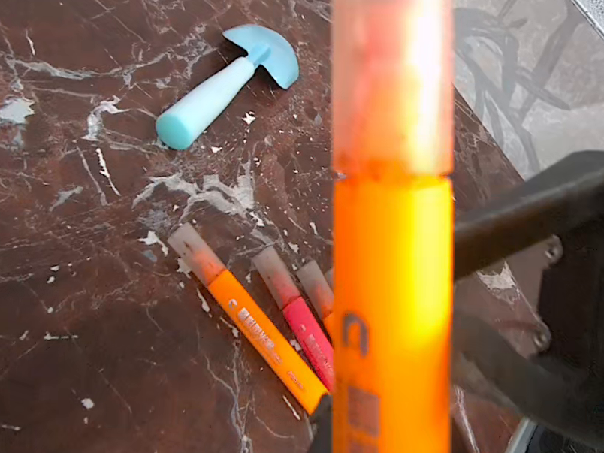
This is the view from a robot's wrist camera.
In the real scene, the spot at (596,417) and the spot at (288,351) are separated by 21.0 centimeters, point to point.
The camera sees the spot at (288,351) at a depth of 31.4 centimeters.
Along the camera's viewing axis, the spot at (596,417) is 12.0 centimeters out.
Comparing how far the spot at (13,194) and the spot at (256,273) are from the camera, the farther is the spot at (256,273).
Of the spot at (203,113) and the spot at (336,406), the one in front from the camera's view is the spot at (336,406).
Looking through the camera, the spot at (588,288) is about 11.5 centimeters away.
